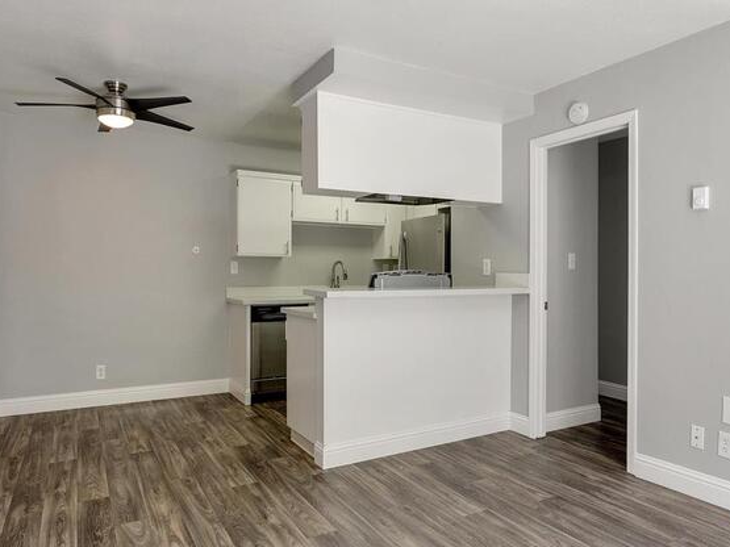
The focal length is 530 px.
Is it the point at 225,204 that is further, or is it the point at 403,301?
the point at 225,204

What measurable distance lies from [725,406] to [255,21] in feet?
10.0

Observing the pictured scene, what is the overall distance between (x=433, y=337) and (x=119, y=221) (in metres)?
3.01

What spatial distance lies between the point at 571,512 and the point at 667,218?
1632 mm

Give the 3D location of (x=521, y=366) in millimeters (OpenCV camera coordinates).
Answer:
(1140, 677, 3860)

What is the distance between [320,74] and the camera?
3129mm

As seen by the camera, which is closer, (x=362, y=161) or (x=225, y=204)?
(x=362, y=161)

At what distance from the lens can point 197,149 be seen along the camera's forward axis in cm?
501

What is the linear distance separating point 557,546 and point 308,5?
2682mm

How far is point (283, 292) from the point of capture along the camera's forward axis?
5387 mm

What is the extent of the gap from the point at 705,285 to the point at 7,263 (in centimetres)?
490

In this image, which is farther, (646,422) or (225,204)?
(225,204)

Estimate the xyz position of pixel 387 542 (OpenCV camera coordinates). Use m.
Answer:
(0.10, 1.17, 2.29)

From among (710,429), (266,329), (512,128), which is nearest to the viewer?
(710,429)

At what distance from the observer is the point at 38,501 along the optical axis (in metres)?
2.66

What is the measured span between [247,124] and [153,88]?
3.17 ft

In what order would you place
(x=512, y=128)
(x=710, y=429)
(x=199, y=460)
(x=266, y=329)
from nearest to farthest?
1. (x=710, y=429)
2. (x=199, y=460)
3. (x=512, y=128)
4. (x=266, y=329)

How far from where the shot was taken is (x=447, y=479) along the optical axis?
299cm

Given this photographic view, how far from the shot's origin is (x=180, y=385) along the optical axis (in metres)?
4.91

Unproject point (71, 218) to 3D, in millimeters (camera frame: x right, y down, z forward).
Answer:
(-2518, -468, 4484)

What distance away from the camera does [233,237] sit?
510 cm

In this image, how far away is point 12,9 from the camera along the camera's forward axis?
254 cm

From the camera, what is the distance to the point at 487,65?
3.21 meters
